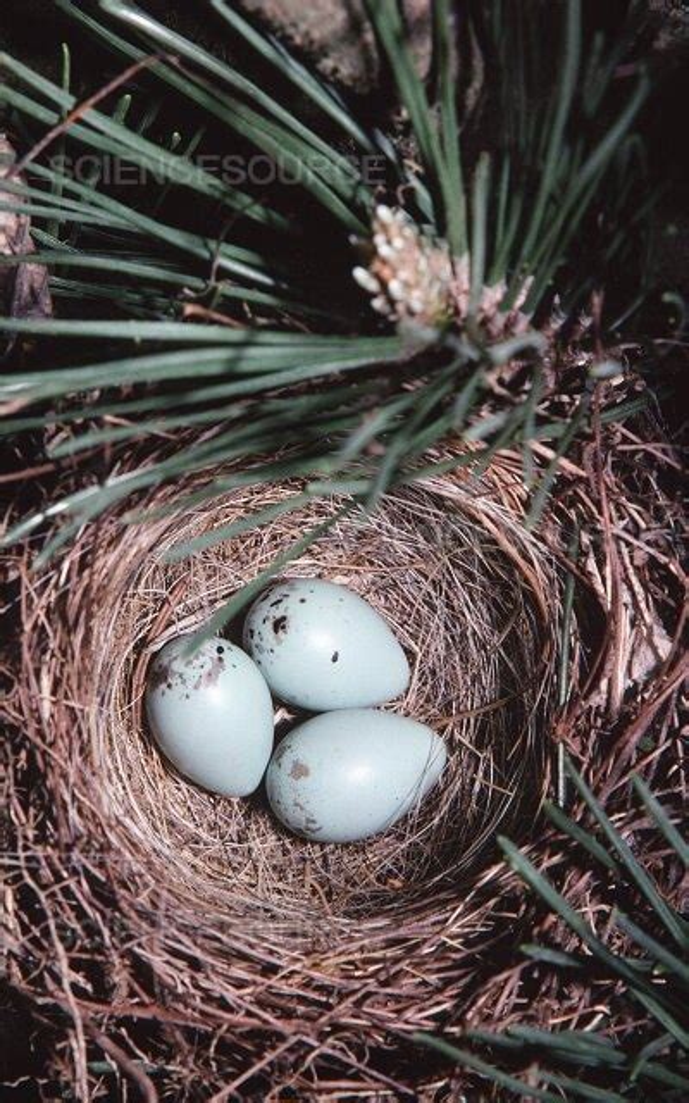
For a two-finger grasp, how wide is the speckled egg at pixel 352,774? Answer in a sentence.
A gripper closing on the speckled egg at pixel 352,774 needs an opening of about 14 mm.
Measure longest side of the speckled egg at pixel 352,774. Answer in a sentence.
Measured along its longest side, the speckled egg at pixel 352,774 is about 20 mm.
